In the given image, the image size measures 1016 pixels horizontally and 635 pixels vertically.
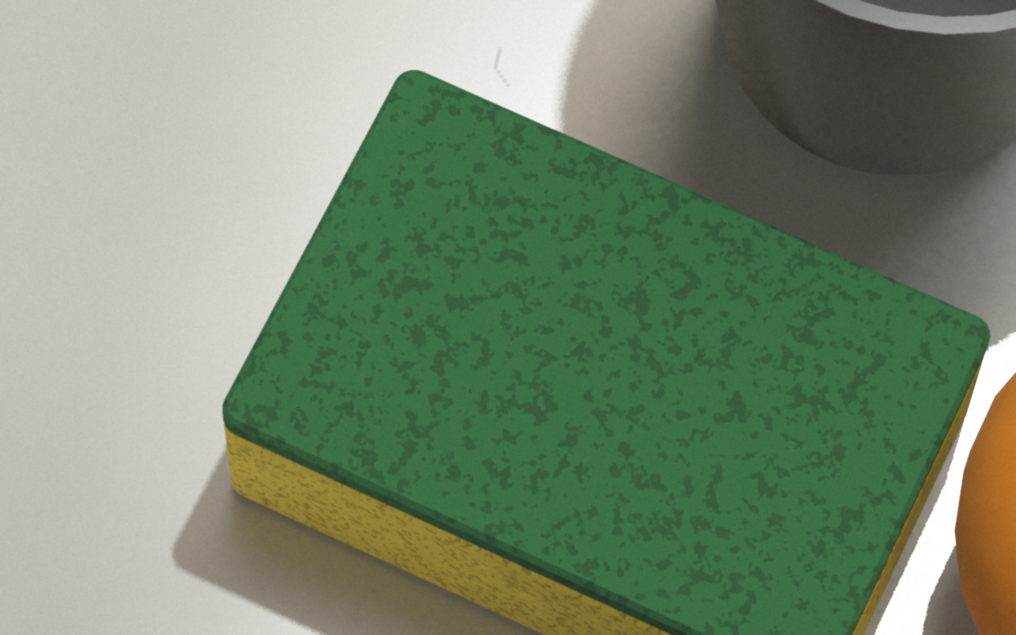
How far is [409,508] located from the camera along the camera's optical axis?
2.480 feet

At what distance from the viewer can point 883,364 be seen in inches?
30.09

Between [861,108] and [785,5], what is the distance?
4.0 cm

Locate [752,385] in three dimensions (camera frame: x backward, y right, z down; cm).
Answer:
(-76.3, 4.1, 1.1)

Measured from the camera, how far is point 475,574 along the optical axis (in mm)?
771

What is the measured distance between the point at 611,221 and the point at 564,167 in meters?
0.013

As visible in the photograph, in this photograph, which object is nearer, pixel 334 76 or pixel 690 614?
pixel 690 614

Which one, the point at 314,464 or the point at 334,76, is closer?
the point at 314,464

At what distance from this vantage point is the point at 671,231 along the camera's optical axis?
0.773 metres

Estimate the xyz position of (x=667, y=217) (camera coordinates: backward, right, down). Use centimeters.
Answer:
(-77.4, 2.7, -1.7)

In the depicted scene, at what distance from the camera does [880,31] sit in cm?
73.5

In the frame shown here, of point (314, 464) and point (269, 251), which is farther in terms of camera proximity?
point (269, 251)

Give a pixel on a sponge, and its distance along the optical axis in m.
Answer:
(594, 388), 0.762 m

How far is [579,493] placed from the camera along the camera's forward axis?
2.478 feet

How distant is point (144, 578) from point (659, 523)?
95mm

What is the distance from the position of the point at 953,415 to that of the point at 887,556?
0.090 ft

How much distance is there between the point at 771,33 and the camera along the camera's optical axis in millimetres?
766

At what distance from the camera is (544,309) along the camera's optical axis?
2.517ft
